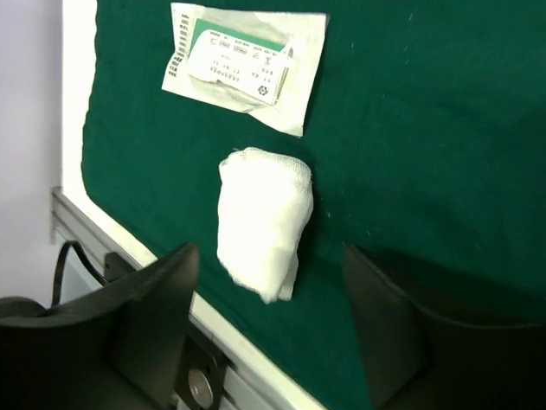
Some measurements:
Input: Need to know how much deeper the point at x=338, y=242 is than the point at x=518, y=307.
a. 3 cm
b. 5 cm
c. 2 cm
Output: b. 5 cm
Input: From this vantage point, how far off is the point at x=274, y=92?
a. 33 cm
b. 19 cm
c. 106 cm
d. 59 cm
Output: b. 19 cm
Input: From where this photo was taken, how far away is the point at x=217, y=364?
a. 35 cm
b. 25 cm
c. 12 cm
d. 18 cm
Output: b. 25 cm
Input: Distance of the point at x=496, y=171 from the lens?
a. 12 cm
b. 7 cm
Output: a. 12 cm
Input: Tell me the distance from the viewpoint to the point at x=310, y=329.
a. 34 cm
b. 10 cm
c. 19 cm
d. 6 cm
Output: c. 19 cm
Input: How far is it from the point at x=487, y=87 over to the point at x=496, y=171?
a. 3 cm
b. 5 cm
c. 2 cm
d. 1 cm
Output: a. 3 cm
Input: distance from the point at x=217, y=364 to the point at x=338, y=242?
a. 5 cm
b. 3 cm
c. 15 cm
d. 8 cm
Output: c. 15 cm
